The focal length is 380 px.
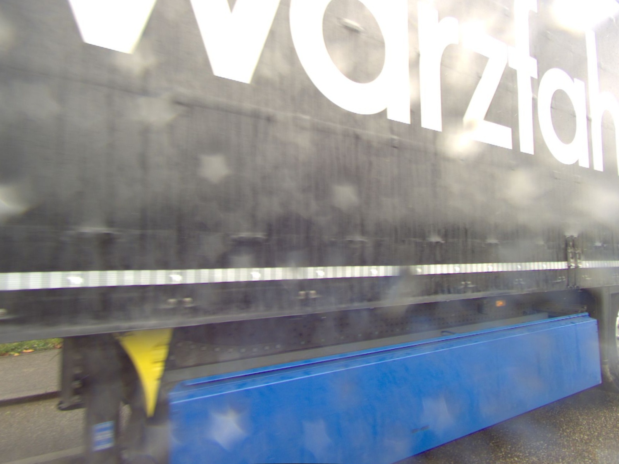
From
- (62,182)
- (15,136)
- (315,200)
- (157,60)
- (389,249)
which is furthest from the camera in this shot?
(389,249)

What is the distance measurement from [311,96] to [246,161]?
0.41m

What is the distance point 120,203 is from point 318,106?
3.08 ft

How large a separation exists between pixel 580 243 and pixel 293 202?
2508mm

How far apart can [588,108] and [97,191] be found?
3.86 m

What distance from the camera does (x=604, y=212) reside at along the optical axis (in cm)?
333

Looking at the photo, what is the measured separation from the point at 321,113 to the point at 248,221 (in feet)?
2.04

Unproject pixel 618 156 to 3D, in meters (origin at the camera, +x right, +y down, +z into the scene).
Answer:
(2.77, -0.65, 3.51)

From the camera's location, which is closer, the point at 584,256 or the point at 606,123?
the point at 584,256

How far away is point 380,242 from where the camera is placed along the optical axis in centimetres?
194

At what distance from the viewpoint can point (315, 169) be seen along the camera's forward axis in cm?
171

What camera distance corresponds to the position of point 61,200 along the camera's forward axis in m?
1.21

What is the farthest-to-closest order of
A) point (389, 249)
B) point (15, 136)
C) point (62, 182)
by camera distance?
point (389, 249), point (62, 182), point (15, 136)

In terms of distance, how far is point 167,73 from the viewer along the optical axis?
4.66ft

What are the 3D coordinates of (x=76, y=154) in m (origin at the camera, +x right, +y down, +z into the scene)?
(-0.77, -0.25, 1.24)

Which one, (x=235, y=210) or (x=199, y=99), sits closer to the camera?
(x=199, y=99)

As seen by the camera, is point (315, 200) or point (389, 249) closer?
point (315, 200)

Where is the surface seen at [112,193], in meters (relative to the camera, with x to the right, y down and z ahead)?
(-0.69, -0.13, 1.31)

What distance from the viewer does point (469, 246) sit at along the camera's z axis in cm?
237

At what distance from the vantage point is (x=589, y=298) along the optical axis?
334cm

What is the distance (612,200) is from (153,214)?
13.3 ft

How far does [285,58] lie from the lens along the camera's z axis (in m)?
1.63

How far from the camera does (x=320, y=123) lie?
5.85 feet
